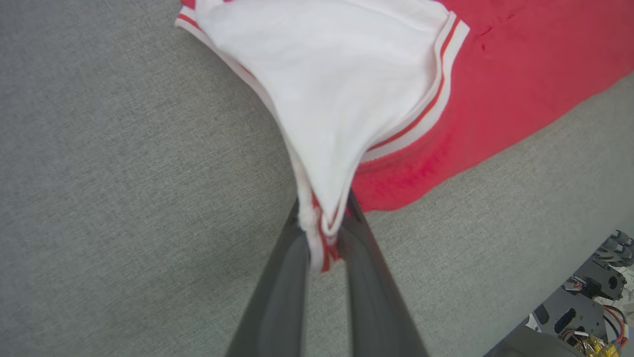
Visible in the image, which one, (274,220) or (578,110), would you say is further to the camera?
(578,110)

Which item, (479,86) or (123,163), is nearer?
(123,163)

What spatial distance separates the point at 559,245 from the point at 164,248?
0.29 meters

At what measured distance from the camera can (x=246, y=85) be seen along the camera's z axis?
143mm

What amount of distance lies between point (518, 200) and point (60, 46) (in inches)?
12.45

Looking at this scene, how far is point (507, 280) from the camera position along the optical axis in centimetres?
17.5

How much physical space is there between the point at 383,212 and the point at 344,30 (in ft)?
0.36

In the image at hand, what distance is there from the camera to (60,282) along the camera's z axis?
0.12 m

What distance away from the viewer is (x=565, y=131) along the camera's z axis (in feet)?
0.59

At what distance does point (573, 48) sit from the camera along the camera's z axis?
17.6cm

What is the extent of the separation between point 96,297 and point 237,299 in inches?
3.04

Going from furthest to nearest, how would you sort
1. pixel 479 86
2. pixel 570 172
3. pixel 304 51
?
pixel 570 172
pixel 479 86
pixel 304 51

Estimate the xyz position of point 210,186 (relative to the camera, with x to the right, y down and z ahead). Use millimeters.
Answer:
(-61, 10, 138)

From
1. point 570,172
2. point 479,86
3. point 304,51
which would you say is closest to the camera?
point 304,51

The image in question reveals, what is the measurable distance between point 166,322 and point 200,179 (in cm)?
8.3

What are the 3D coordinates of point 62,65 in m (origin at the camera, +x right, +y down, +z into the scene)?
(-0.147, -0.060, 0.131)

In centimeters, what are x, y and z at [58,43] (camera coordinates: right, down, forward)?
(-15.1, -7.4, 13.2)

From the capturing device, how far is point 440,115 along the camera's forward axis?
0.503 ft

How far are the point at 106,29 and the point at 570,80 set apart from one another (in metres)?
0.32

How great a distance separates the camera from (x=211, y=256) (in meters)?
0.14

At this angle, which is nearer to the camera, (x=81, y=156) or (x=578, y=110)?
(x=81, y=156)

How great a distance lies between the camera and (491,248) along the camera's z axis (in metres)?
0.17

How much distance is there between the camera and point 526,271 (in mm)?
179
